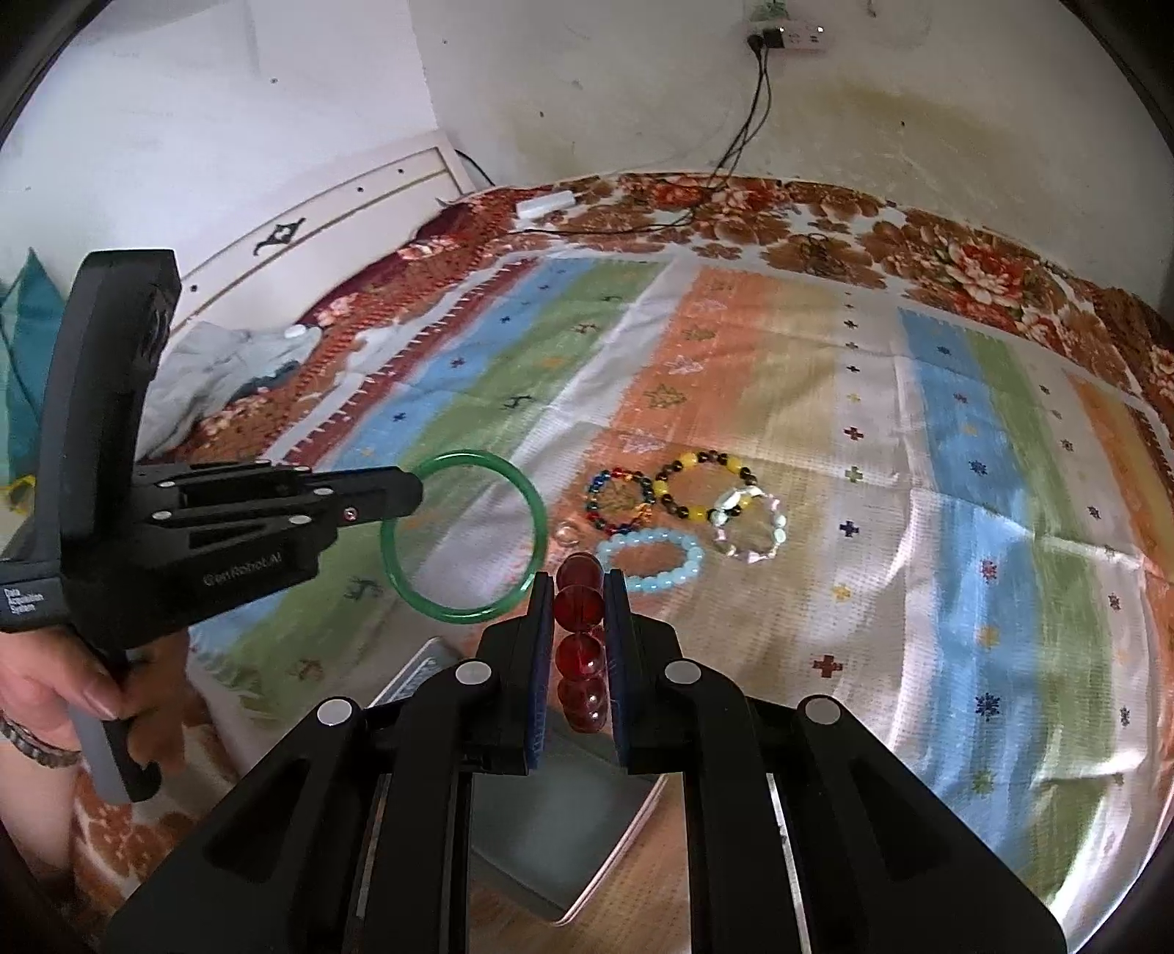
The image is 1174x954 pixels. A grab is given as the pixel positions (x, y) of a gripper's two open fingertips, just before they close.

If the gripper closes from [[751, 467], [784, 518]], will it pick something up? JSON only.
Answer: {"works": false, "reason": "slips"}

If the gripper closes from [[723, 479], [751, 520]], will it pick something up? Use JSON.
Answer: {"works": true}

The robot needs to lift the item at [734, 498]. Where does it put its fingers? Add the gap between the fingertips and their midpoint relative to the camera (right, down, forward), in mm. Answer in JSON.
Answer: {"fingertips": [[727, 483], [748, 516]], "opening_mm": 36, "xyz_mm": [120, 14, 342]}

